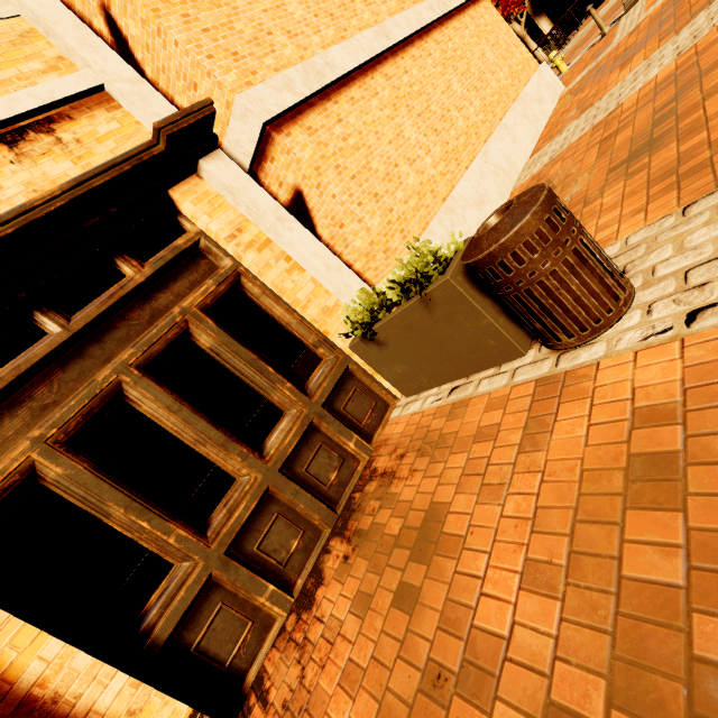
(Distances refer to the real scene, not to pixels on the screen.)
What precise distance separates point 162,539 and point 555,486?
2.69 m

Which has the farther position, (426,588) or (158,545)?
(158,545)

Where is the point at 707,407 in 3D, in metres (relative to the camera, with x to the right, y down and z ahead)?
(1.43, 0.20, 1.47)

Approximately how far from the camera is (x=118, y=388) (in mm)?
2828

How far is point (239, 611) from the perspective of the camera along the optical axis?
2789 mm

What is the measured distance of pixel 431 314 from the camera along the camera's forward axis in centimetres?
271

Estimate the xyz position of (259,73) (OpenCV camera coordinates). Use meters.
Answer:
(-1.22, -3.51, 4.41)

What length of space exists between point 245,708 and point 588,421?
117 inches

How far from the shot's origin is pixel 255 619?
2.82m

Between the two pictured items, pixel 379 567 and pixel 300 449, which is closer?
pixel 379 567

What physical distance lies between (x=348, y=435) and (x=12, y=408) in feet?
8.55

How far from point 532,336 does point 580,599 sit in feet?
5.74

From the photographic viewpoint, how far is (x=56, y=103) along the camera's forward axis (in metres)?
3.03

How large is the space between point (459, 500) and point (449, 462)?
0.36 metres

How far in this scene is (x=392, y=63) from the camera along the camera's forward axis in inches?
235

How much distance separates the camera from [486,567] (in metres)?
1.77

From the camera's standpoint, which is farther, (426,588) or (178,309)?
(178,309)

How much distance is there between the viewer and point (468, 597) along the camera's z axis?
1725mm

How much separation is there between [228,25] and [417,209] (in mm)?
3212

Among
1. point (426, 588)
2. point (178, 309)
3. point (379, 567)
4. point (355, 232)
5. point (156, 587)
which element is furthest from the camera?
point (355, 232)

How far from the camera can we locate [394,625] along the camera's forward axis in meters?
1.96

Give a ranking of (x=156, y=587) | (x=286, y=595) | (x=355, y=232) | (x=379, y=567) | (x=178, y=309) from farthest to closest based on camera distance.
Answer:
(x=355, y=232) → (x=178, y=309) → (x=286, y=595) → (x=156, y=587) → (x=379, y=567)

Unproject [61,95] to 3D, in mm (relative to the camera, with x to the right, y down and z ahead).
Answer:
(-2513, -2220, 3029)
